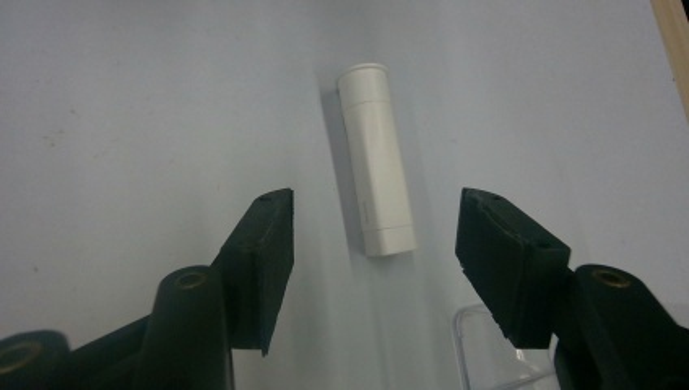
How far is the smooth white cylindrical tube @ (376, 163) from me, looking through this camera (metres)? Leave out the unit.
0.158
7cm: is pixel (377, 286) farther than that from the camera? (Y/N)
Y
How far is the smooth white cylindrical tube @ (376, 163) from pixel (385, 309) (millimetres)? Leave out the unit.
69
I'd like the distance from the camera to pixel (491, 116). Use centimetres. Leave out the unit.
21.5
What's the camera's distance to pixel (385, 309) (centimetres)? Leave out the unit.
16.7
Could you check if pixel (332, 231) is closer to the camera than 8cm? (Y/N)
N
